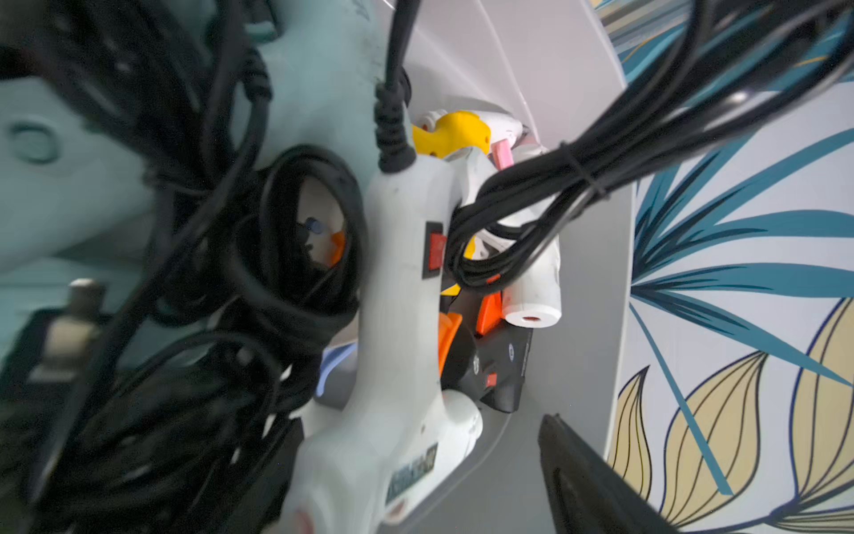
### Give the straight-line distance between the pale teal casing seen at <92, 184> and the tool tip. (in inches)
4.3 inches

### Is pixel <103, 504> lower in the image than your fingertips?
yes

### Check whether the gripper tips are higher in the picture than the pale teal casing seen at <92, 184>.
no

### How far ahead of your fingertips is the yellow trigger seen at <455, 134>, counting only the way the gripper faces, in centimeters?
13.2 centimeters

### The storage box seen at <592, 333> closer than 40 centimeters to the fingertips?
yes

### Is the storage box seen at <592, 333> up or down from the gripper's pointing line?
down

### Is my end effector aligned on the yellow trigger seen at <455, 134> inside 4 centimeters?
no

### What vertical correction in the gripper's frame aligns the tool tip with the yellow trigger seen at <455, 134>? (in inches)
2.8 inches up

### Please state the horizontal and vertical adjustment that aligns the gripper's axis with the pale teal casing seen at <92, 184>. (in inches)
3.2 inches to the left / 2.8 inches up

